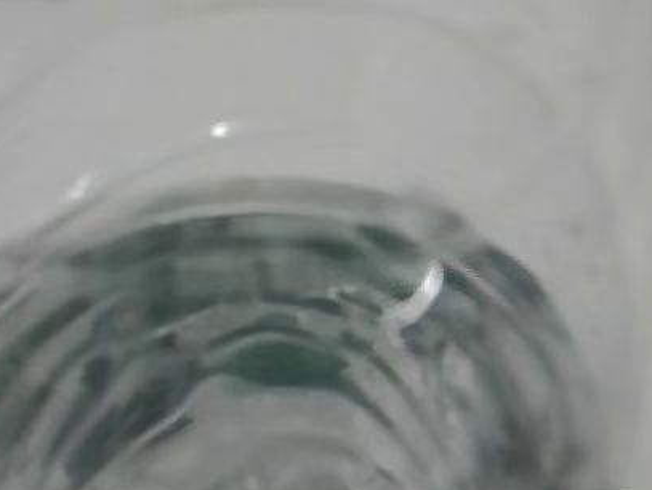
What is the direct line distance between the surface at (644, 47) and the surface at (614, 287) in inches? around 4.8 in
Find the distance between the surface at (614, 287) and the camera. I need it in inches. around 7.9 in
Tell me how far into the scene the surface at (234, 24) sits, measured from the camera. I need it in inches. around 13.1 in
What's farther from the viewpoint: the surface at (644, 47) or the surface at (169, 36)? the surface at (169, 36)
